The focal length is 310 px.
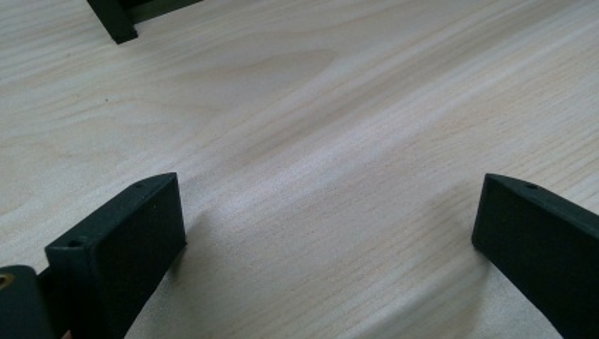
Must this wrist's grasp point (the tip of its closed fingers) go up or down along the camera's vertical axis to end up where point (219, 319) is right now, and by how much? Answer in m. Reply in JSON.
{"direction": "down", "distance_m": 0.025}

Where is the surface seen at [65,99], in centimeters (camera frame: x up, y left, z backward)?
(2.2, 7.2, -9.3)

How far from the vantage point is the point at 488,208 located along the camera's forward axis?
61 mm

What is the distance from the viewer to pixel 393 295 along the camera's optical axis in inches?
2.65

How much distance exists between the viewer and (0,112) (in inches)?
3.57

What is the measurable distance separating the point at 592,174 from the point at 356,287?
7.2 cm

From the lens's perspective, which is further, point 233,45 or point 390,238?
point 233,45

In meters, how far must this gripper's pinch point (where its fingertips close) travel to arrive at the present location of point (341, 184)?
0.034

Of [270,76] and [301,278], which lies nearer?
[301,278]

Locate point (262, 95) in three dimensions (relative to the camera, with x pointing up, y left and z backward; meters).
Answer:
(0.023, 0.012, -0.094)

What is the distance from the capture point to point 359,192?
7.9cm

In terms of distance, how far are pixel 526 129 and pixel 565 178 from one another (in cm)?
1.7

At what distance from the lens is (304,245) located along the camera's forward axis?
7.3 cm

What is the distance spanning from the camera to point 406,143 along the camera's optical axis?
0.282 ft

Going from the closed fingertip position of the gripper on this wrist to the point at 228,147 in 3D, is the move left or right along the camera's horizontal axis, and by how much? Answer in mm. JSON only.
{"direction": "left", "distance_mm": 29}

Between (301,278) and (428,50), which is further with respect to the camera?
(428,50)

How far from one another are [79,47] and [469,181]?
130 mm

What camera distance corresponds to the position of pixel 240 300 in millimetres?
67

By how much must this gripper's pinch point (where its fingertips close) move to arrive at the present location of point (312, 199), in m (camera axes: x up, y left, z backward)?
(0.000, 0.006, 0.035)

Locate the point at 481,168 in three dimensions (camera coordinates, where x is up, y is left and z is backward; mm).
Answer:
(0, -49, -82)

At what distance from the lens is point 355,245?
2.86 inches

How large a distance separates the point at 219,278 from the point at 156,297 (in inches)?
0.53

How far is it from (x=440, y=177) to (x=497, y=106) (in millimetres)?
33

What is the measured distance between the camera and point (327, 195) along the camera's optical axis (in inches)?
3.09
